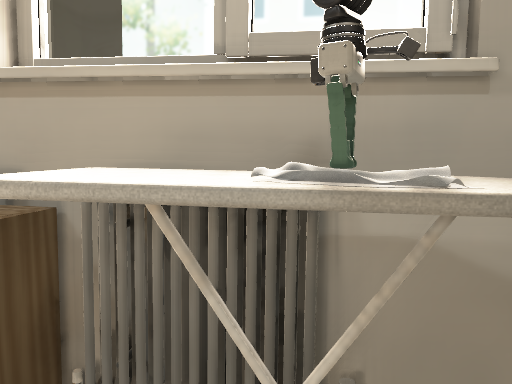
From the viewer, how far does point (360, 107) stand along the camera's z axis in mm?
1056

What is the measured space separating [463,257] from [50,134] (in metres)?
1.116

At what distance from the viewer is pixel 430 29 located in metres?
1.071

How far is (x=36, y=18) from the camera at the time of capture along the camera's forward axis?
1.292m

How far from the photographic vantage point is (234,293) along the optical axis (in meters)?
1.023

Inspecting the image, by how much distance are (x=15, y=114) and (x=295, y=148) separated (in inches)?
30.80

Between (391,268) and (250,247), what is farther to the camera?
(391,268)

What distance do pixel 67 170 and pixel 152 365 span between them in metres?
0.591

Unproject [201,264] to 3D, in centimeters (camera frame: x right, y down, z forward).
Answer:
(-13.7, 18.3, 110.5)

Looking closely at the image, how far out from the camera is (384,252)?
3.538 ft

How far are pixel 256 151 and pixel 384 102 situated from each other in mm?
331

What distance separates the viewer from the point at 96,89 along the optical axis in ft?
3.829

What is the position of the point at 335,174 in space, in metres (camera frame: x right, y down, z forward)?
(0.109, -0.024, 0.602)

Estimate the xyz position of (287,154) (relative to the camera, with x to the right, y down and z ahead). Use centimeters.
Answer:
(7.9, -9.4, 109.7)

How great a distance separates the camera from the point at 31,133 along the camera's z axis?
1.212 m

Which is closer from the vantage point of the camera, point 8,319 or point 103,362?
point 8,319

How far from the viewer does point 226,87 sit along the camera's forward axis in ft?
3.631

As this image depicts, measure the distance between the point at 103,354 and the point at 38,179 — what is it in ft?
2.097

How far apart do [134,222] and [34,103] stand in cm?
47.3

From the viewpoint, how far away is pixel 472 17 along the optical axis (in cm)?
104.7

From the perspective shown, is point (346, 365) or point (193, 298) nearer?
point (193, 298)
